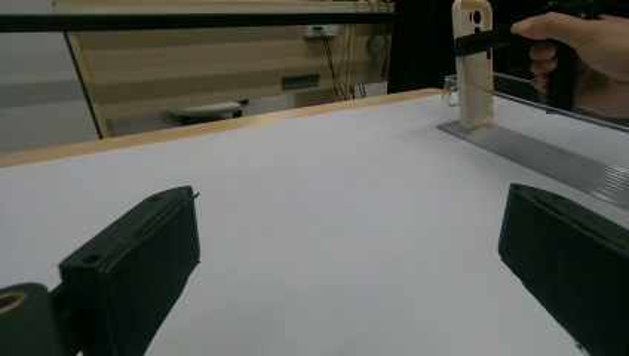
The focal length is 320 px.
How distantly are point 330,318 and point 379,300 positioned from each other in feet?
0.112

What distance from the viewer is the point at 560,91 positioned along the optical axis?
34.4 centimetres

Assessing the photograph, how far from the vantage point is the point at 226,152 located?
0.382 meters

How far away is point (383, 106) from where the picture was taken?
0.552 m

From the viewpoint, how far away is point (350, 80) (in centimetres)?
174.7

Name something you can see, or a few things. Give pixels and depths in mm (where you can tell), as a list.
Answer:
- clear plastic rack (534, 152)
- case (473, 63): 413 mm

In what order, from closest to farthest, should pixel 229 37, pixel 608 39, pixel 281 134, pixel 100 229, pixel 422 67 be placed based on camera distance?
1. pixel 100 229
2. pixel 608 39
3. pixel 281 134
4. pixel 229 37
5. pixel 422 67

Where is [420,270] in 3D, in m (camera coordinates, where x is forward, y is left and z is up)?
(0.226, -0.075, -0.066)

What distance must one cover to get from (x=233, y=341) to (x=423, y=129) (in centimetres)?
38.4

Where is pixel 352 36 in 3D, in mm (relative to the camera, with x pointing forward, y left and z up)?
(1622, -196, 714)

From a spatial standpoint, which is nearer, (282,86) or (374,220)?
(374,220)

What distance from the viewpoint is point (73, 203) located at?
28.3cm

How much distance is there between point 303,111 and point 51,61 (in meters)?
1.069

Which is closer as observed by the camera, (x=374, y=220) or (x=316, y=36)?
(x=374, y=220)

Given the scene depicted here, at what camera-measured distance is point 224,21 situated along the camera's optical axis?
3.421 feet

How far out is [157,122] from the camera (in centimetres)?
191.8

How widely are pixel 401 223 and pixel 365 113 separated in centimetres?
28.3

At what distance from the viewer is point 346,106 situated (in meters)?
0.578
